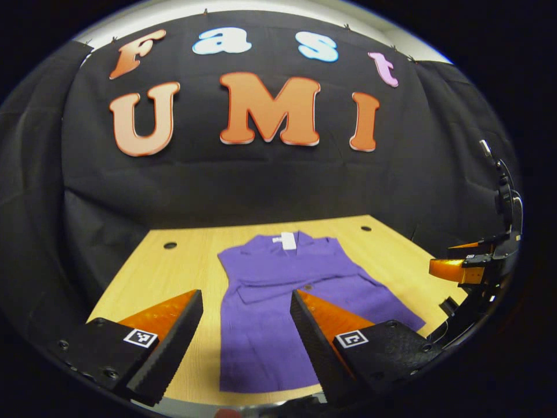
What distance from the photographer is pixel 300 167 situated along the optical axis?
765 mm

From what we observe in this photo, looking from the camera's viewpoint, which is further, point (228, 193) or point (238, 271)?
point (228, 193)

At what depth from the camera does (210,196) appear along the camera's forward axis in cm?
73.6

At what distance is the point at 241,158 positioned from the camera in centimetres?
69.1

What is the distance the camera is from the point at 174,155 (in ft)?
2.013

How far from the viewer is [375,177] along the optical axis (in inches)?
34.37

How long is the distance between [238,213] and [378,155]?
764 mm

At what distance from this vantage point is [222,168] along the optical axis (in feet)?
2.275

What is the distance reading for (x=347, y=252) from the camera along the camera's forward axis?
0.616 meters

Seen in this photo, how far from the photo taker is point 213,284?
443mm

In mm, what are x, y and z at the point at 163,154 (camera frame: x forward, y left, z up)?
(597, 438, 252)

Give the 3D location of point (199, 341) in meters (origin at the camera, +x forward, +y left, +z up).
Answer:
(0.253, 0.139, -0.299)

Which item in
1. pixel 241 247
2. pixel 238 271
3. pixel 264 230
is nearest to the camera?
pixel 238 271

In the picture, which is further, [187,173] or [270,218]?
[270,218]

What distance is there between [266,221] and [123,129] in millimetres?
789

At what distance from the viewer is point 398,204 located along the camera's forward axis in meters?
0.906

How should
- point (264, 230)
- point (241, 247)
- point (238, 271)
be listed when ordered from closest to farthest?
point (238, 271), point (241, 247), point (264, 230)

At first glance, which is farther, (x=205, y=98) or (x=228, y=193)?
(x=228, y=193)

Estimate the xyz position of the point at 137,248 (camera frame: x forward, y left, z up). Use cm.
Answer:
(56.8, 55.2, -17.9)

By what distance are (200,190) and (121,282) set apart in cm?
50.8

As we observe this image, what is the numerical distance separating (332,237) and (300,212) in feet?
0.711

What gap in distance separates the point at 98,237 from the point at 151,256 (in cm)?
44.0

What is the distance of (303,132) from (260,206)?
405mm
